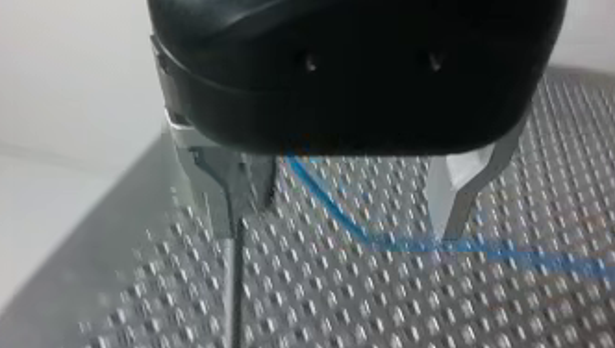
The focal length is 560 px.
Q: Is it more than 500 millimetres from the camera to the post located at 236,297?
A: no
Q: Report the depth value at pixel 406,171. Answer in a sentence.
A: The depth is 463 millimetres.
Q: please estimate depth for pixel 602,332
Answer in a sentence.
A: It's roughly 339 millimetres from the lens.
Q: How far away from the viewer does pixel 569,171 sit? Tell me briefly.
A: Depth: 489 millimetres.
